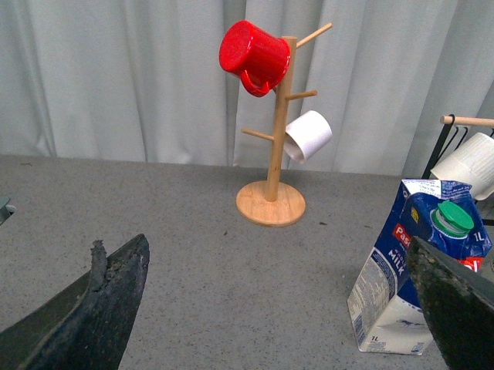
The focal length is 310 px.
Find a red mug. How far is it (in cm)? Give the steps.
Pixel: (252, 54)
Edge pixels: (221, 43), (284, 75)
Apparent span = √((284 - 221)² + (75 - 43)²) = 71 px
True span ≈ 9.2 cm
Depth = focal length · true span / apparent span = 310 · 9.2 / 71 = 40.2 cm
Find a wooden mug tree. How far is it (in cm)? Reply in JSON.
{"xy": [268, 202], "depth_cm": 56.6}
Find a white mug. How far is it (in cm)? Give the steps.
Pixel: (309, 132)
Edge pixels: (287, 152), (324, 118)
Apparent span = √((324 - 287)² + (152 - 118)²) = 50 px
True span ≈ 8.6 cm
Depth = focal length · true span / apparent span = 310 · 8.6 / 50 = 53.3 cm
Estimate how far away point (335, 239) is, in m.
0.513
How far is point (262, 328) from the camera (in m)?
0.373
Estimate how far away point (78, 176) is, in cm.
62.3
